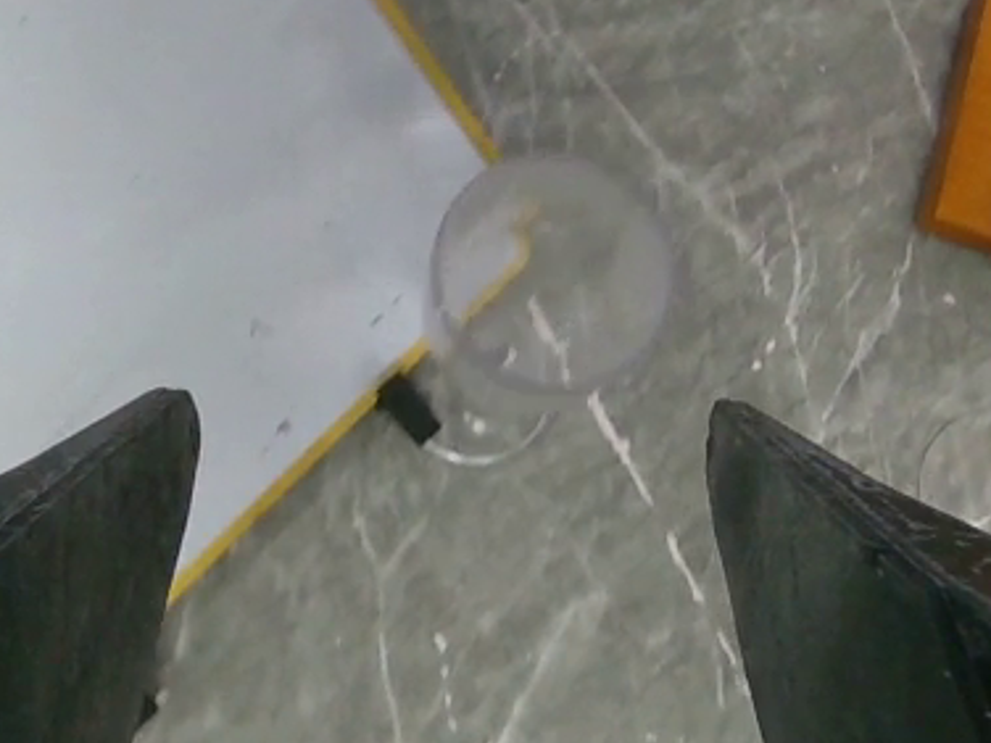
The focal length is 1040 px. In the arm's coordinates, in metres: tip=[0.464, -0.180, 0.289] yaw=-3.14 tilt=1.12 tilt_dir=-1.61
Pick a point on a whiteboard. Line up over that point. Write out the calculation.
Whiteboard: pixel (141, 140)
Going straight down, the gripper lands at: (421, 504)
Gap right in the image ~ -0.095 m
Gap up in the image ~ 0.112 m
Image right, in the arm's axes = (cos(yaw), sin(yaw)) = (cos(-3.14), sin(-3.14)) = (-1.000, -0.002)
Image up, in the arm's axes = (-sin(yaw), cos(yaw)) = (0.002, -1.000)
Move = gap right * image right + gap up * image up = -0.095 * (-1.000, -0.002) + 0.112 * (0.002, -1.000) = (0.095, -0.112) m
Target = tip + move = (0.464, -0.180) + (0.095, -0.112) = (0.559, -0.292) m
Distance to move = sqrt(0.095**2 + (-0.112)**2) = 0.147 m
Lined up before moving (within 0.02 m)? 0.147 >= 0.02, so no
